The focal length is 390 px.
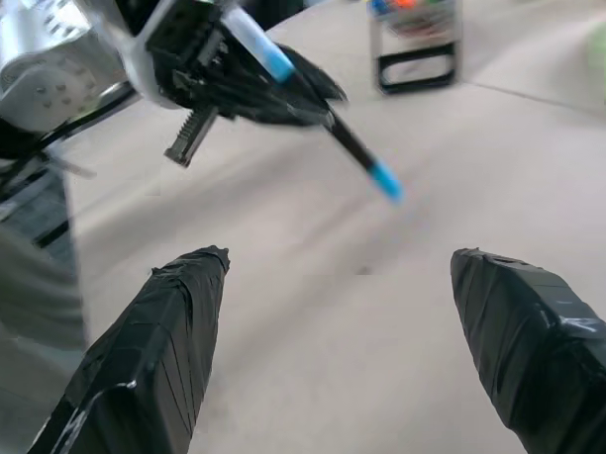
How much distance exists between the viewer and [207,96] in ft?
0.651

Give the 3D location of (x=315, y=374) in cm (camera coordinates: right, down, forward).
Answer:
(0.7, 7.7, 20.5)

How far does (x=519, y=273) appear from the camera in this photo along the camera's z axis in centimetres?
7.6

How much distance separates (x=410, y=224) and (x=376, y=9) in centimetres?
22.0

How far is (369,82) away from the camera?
16.27 inches

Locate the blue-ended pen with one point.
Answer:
(354, 149)

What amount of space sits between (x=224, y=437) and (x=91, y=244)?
255 mm

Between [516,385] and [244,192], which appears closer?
[516,385]

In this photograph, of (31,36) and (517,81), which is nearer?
(31,36)

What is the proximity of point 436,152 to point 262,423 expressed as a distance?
0.221 meters

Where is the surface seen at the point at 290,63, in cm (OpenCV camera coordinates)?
(-0.6, -7.5, 17.8)

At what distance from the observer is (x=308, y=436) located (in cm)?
18.1

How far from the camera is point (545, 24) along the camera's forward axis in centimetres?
38.3

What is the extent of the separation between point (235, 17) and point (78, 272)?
0.277 m

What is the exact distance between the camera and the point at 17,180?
283 millimetres

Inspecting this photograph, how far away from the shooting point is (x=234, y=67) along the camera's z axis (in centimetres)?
18.7

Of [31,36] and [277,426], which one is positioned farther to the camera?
[31,36]

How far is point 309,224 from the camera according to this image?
285 millimetres
